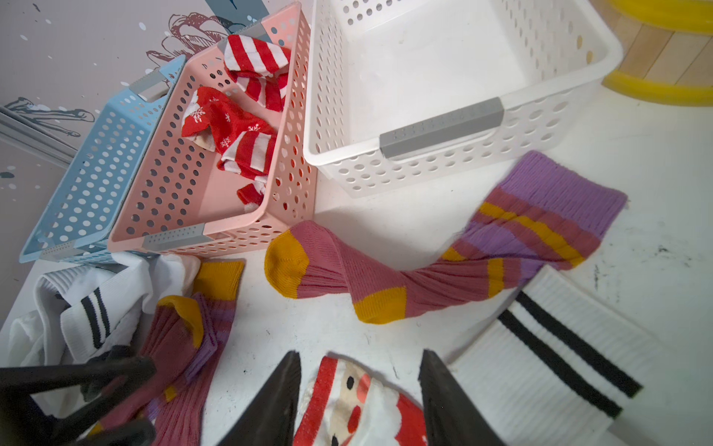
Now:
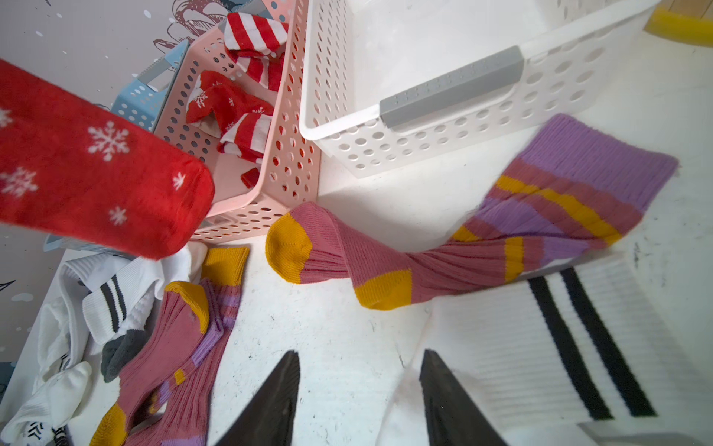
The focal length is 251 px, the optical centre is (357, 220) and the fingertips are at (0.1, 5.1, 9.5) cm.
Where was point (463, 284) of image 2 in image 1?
[452, 301]
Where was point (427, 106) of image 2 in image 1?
[422, 141]
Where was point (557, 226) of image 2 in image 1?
[532, 249]
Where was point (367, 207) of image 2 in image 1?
[362, 225]
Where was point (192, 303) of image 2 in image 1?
[186, 317]
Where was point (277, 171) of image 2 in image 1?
[279, 192]
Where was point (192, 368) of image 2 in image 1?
[184, 383]
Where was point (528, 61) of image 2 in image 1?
[507, 110]
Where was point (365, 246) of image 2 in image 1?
[363, 264]
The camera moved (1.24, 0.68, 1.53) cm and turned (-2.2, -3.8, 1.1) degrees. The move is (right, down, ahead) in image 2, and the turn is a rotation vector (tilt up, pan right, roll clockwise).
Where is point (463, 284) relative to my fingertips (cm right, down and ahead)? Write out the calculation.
Same point in image 1: (452, 301)
Lens distortion: small
With the camera's turn undone = (452, 301) rotated by (2.2, 3.8, -1.1) degrees = (472, 291)
Shift in x = 472 - 463 = 9 px, too small to triangulate
Depth by eye ≈ 16.4 cm
Right of the camera ≈ 6.9 cm
Down from the camera ≈ 3.9 cm
From the fingertips = (right, down, depth) - fingertips = (6.9, 3.9, 16.4) - (0.1, 5.1, 9.5) = (6.8, -1.2, 6.9) cm
Between the fingers? no
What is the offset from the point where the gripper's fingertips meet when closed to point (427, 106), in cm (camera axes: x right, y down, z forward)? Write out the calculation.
Same point in image 1: (422, 141)
Lens distortion: small
With the camera's turn undone = (422, 141) rotated by (2.2, 3.8, -1.1) degrees = (439, 127)
Shift in y = 127 - 106 = 21 px
Pixels from centre = 127 - 220 = -93 px
Depth = (focal length × move down - pixels from centre × move ahead) / shift = (251 × 0.68 - (-93) × 1.53) / 21 = (170.68 - (-142.29)) / 21 = 312.97 / 21 = 14.9 cm
Right of the camera ≈ 4.2 cm
Down from the camera ≈ -6.3 cm
From the fingertips = (right, down, depth) - fingertips = (4.2, -6.3, 14.9) - (0.1, 5.1, 9.5) = (4.1, -11.4, 5.4) cm
Between the fingers? no
